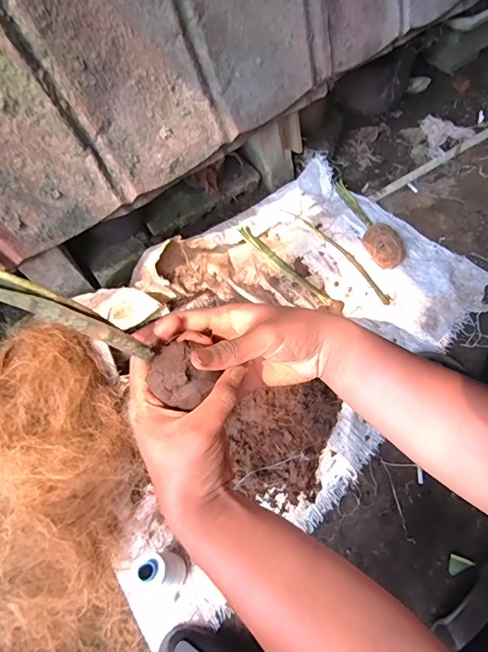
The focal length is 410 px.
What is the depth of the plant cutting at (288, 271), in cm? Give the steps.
Edge pixels: (238, 229), (342, 312)
Actual size ≈ 28.6 cm
Size in the image = √((342 - 238)² + (312 - 229)²) = 133 px
Distance from the camera = focal length · actual size / size in the image = 410 · 28.6 / 133 = 88.2 cm
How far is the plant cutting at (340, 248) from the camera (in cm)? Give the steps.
Edge pixels: (299, 214), (391, 303)
Actual size ≈ 28.2 cm
Size in the image = √((391 - 299)² + (303 - 214)²) = 128 px
Distance from the camera = focal length · actual size / size in the image = 410 · 28.2 / 128 = 90.3 cm
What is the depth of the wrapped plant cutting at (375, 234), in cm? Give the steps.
Edge pixels: (338, 181), (398, 265)
Actual size ≈ 23.1 cm
Size in the image = √((398 - 338)² + (265 - 181)²) = 103 px
Distance from the camera = focal length · actual size / size in the image = 410 · 23.1 / 103 = 92.0 cm
